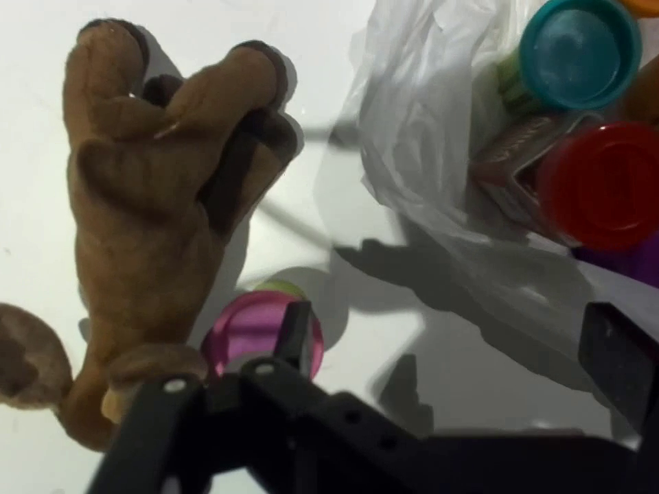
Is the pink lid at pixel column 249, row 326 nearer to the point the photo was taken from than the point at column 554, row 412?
yes
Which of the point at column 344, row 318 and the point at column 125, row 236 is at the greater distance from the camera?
the point at column 344, row 318
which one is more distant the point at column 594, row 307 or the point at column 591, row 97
the point at column 591, row 97
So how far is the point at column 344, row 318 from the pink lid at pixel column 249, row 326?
7.2 cm
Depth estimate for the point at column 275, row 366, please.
11.6 cm
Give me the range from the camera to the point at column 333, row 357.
28.9 cm
